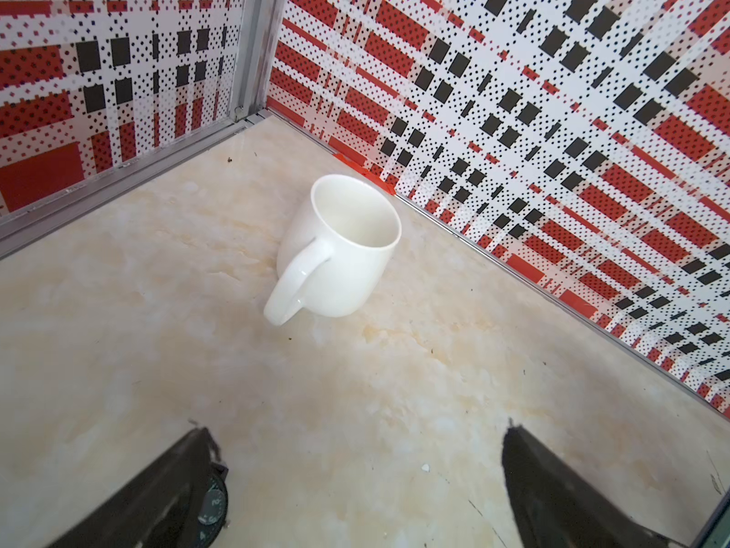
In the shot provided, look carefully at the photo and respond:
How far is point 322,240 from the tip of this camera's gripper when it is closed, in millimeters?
145

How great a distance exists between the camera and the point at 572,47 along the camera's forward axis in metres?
0.360

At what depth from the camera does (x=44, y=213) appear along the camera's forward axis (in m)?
0.260

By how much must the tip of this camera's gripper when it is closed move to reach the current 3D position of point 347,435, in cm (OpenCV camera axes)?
(-1.0, 6.3, 13.3)

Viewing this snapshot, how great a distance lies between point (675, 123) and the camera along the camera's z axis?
37.8 centimetres

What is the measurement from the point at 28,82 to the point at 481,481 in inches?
17.80

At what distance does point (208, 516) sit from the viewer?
162 millimetres

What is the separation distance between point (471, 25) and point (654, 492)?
53.5 cm

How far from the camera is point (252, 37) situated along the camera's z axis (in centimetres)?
40.0

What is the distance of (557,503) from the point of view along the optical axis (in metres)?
0.073

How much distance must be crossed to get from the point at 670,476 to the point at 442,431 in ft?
1.071

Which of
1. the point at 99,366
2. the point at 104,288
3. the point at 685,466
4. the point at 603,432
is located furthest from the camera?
the point at 685,466

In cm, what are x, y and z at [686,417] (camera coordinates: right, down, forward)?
(47.5, 19.9, 47.4)

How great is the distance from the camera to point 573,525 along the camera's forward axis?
6.8cm

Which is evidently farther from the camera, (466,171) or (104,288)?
(466,171)

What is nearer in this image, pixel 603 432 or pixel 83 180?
pixel 83 180

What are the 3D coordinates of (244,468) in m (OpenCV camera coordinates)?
(-0.075, 0.112, 0.188)

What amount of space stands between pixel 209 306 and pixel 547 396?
367mm

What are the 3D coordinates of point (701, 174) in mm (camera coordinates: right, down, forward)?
(425, -118, 402)

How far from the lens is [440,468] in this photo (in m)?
0.248

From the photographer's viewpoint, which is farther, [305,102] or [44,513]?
[305,102]

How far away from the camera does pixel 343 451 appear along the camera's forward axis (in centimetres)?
22.1

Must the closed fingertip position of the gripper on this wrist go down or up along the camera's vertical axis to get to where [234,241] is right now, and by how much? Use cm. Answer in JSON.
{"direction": "up", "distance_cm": 7.8}

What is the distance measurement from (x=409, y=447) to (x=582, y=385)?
0.287 metres

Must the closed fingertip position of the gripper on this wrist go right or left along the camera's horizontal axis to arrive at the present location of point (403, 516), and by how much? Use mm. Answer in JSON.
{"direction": "right", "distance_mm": 29}

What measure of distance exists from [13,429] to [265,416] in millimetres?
127

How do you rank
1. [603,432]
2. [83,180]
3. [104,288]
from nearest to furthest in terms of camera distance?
[104,288] < [83,180] < [603,432]
